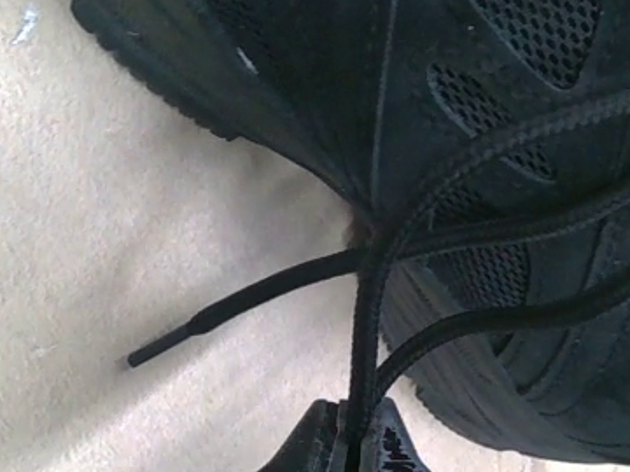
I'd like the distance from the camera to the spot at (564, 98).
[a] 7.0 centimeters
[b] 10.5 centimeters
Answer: [b] 10.5 centimeters
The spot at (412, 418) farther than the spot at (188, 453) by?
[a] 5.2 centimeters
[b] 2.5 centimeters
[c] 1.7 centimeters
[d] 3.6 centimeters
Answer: [d] 3.6 centimeters
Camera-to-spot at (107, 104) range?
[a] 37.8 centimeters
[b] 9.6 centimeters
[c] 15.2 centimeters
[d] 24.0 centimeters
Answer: [c] 15.2 centimeters
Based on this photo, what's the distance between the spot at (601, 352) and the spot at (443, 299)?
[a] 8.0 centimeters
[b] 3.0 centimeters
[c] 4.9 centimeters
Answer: [b] 3.0 centimeters
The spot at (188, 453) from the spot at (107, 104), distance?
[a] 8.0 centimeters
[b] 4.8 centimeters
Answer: [a] 8.0 centimeters
